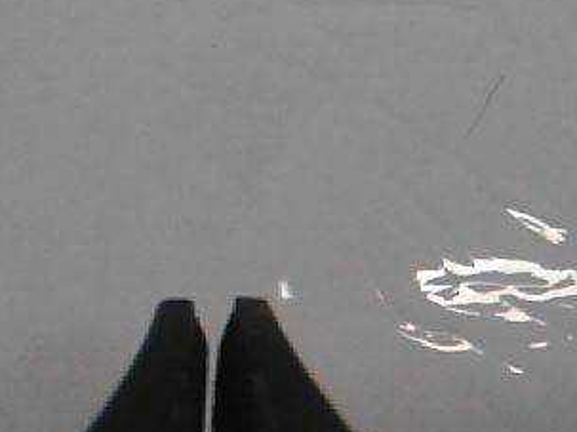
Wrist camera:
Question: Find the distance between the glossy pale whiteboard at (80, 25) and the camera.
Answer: Approximately 19.9 centimeters.

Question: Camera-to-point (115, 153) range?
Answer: Approximately 19.7 centimeters.

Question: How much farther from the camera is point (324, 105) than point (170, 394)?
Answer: Approximately 11.1 centimeters.

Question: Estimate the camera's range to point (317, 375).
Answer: Approximately 19.4 centimeters.

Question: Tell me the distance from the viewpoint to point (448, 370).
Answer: Approximately 19.4 centimeters.

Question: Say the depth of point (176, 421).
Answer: Approximately 8.6 centimeters.

